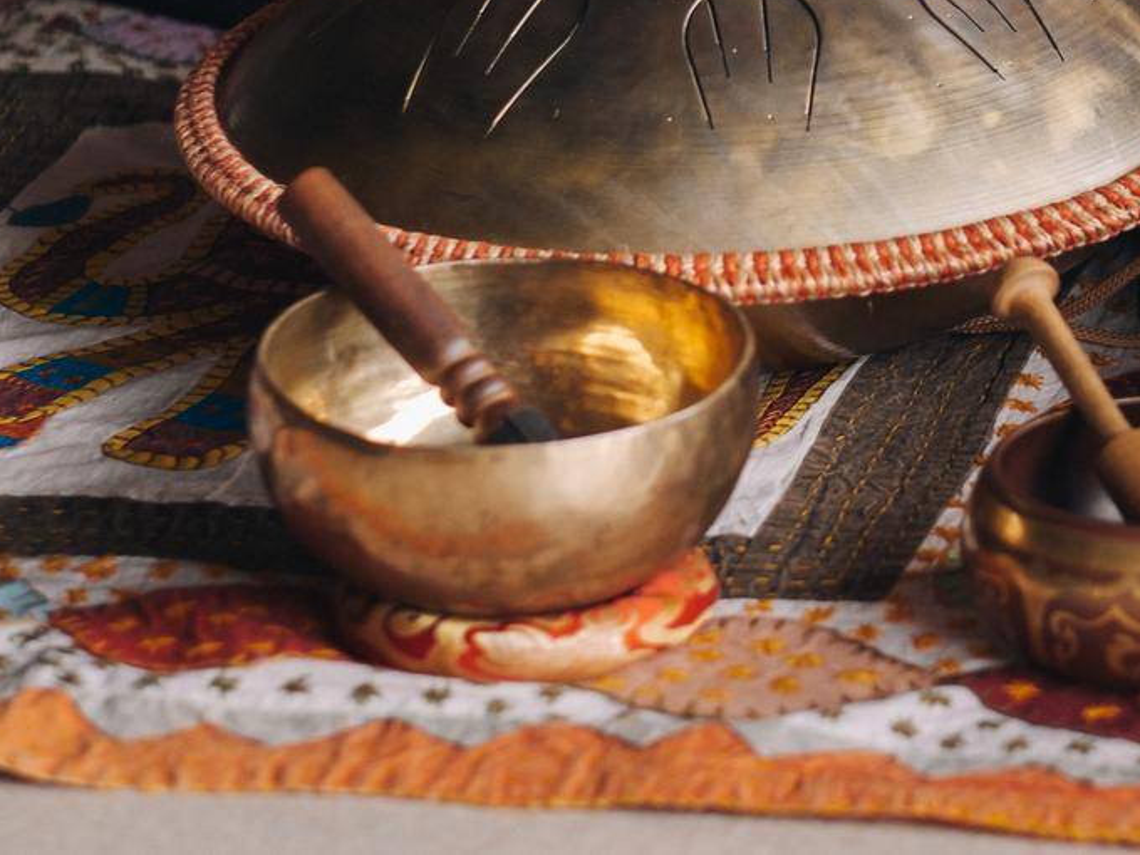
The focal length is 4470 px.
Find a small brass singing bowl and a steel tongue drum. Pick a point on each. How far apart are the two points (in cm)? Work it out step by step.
Small brass singing bowl: pixel (508, 502), depth ≈ 155.7 cm
Steel tongue drum: pixel (741, 71), depth ≈ 177.7 cm
Difference across the image ≈ 15.8 cm
Depth difference = 177.7 - 155.7 = 22.0 cm
Distance = sqrt(difference across the image^2 + depth difference^2) = sqrt(15.8^2 + 22.0^2) = 27.1 cm
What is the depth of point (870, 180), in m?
1.765
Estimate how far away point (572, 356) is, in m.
1.692
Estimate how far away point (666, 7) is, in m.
1.793
